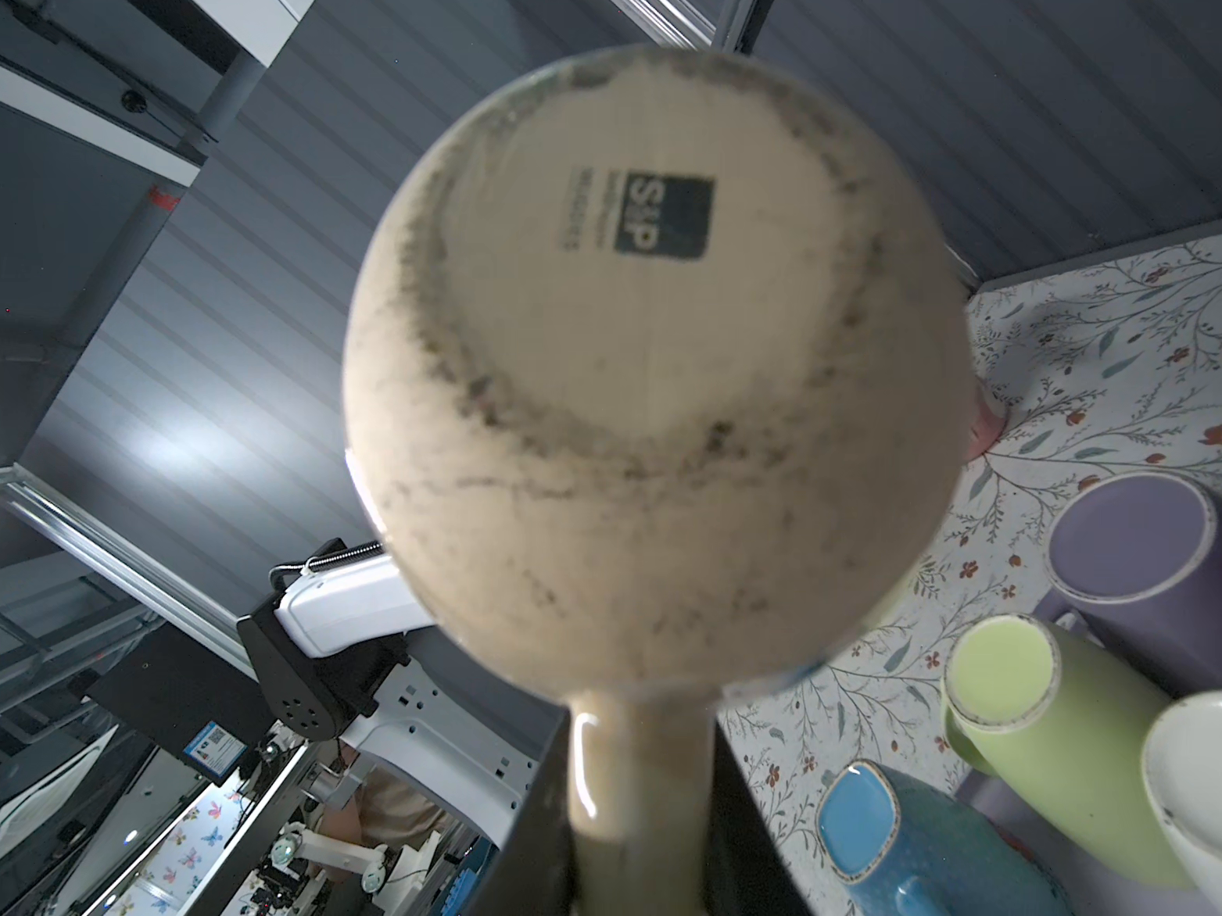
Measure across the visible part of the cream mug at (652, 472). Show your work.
Real size: about 7.0 cm
Endpoints: (418, 597), (962, 309)
Size in pixels = sqrt((962 - 418)^2 + (597 - 309)^2) = 616 px
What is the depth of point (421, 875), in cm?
115.2
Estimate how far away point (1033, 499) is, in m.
0.430
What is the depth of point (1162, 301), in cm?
43.8
